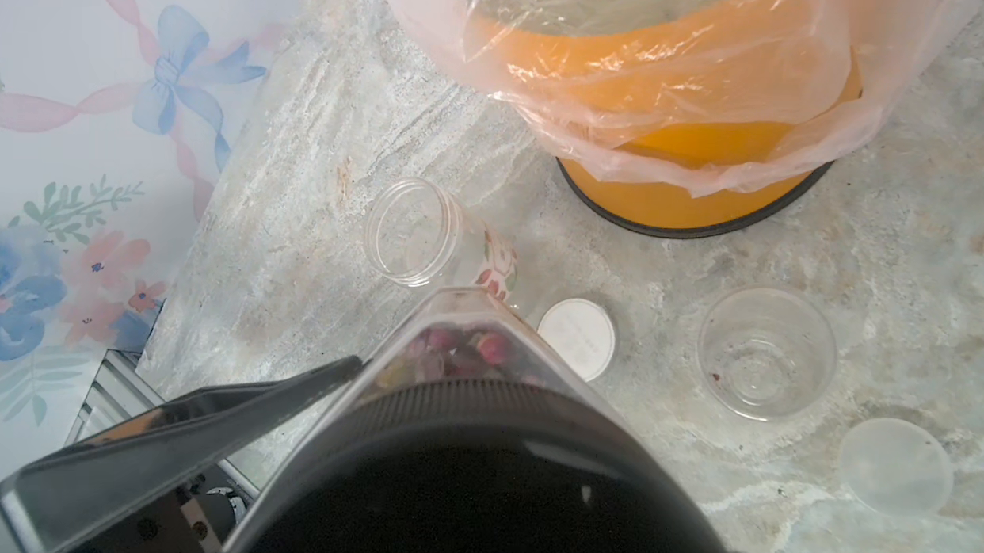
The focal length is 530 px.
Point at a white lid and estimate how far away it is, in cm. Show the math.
Pixel: (575, 327)
Edges: (555, 304), (609, 361)
Span in pixels = sqrt((609 - 555)^2 + (361 - 304)^2) = 79 px
True span ≈ 6.3 cm
Depth = focal length * true span / span in pixels = 530 * 6.3 / 79 = 42.3 cm
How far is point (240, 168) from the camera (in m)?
0.668
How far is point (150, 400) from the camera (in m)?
0.643
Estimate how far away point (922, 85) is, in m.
0.376
